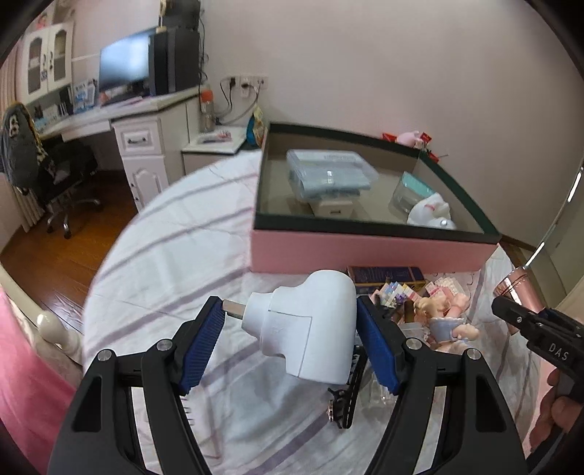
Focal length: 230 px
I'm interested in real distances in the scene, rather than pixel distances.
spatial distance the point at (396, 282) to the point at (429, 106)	1444 mm
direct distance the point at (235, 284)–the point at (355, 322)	108 mm
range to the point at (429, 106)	1004 mm
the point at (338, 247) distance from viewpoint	168 mm
